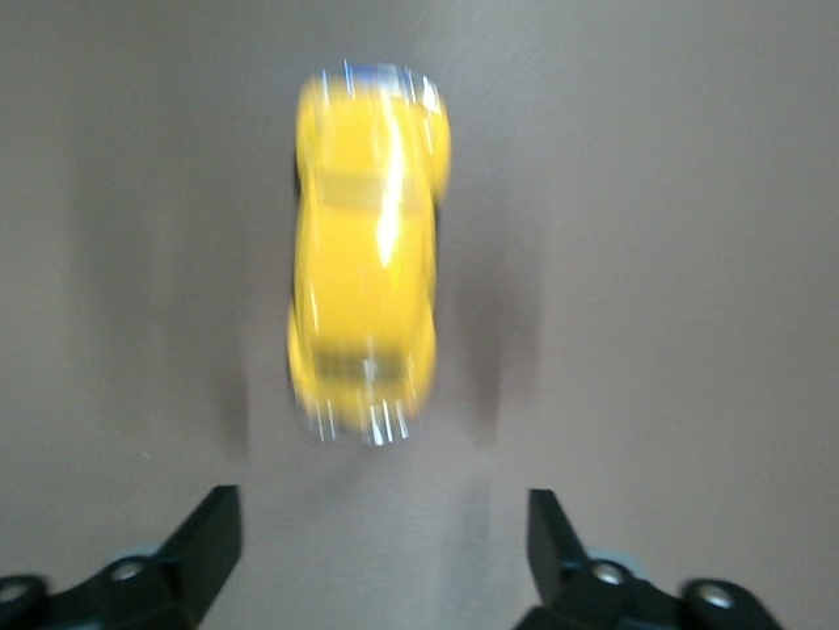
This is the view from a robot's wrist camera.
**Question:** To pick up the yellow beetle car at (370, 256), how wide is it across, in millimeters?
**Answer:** 40 mm.

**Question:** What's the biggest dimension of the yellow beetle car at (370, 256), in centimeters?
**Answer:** 12.2 cm.

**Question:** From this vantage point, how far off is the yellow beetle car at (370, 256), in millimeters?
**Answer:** 137 mm.

